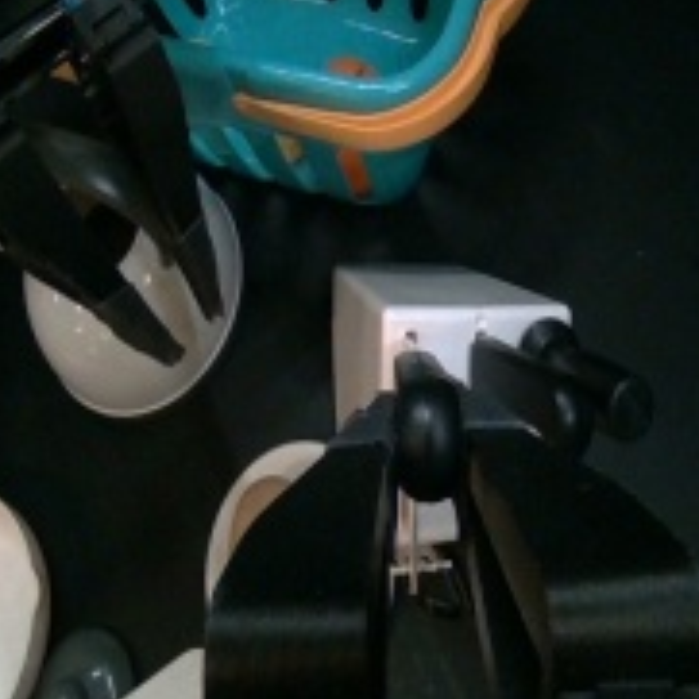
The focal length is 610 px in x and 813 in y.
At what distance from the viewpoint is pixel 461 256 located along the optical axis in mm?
369

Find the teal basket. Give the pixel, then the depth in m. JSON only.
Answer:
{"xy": [361, 9], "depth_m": 0.416}

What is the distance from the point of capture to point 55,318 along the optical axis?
1.105 ft

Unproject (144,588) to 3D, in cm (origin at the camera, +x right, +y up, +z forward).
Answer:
(-11.1, -9.8, 33.9)

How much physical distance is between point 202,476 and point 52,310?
0.10 meters

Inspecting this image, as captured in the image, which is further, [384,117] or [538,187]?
[538,187]

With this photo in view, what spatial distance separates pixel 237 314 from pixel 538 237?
0.19m

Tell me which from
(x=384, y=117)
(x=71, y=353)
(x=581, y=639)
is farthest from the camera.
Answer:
(x=71, y=353)

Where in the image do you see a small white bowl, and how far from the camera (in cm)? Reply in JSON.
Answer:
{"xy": [86, 349], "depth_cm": 33.6}

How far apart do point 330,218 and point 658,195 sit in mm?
205

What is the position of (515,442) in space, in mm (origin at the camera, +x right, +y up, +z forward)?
(30, -12, 106)

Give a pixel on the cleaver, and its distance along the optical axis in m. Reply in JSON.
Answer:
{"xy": [430, 438], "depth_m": 0.118}

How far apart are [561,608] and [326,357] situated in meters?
0.29

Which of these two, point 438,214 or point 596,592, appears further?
point 438,214

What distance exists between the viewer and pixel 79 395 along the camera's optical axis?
35.2cm

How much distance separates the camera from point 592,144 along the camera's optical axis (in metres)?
0.38

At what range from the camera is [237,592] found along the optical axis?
78 mm

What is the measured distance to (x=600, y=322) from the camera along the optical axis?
0.34m

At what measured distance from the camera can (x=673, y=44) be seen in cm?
39.1

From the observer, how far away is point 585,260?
1.168 feet
